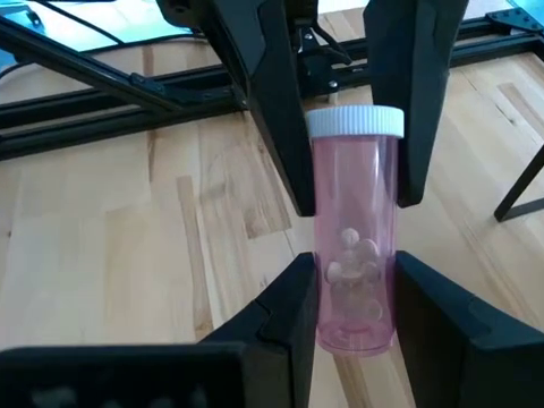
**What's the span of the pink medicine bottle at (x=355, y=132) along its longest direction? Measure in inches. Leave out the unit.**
2.5

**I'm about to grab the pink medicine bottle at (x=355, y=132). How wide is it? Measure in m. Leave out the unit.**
0.021

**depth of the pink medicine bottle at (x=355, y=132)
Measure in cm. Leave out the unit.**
9.2

